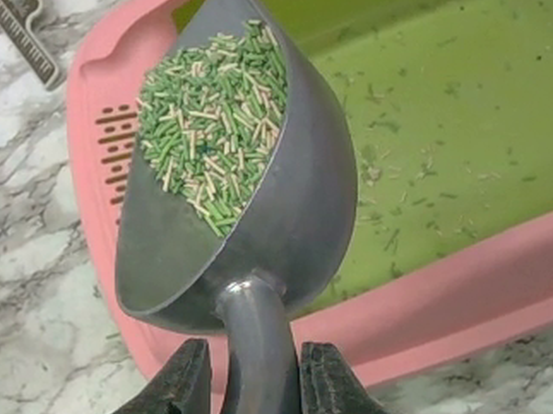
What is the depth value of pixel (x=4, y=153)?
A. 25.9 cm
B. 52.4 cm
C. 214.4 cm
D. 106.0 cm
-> B.
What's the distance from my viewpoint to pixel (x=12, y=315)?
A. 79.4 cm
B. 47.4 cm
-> B.
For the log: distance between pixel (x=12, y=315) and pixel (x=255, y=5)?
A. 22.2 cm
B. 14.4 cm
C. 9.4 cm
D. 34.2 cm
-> D.
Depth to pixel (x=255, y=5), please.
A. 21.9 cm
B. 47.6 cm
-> A.
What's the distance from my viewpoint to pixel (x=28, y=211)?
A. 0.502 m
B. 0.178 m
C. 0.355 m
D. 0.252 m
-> A.
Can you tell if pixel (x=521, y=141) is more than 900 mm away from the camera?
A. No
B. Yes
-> A.
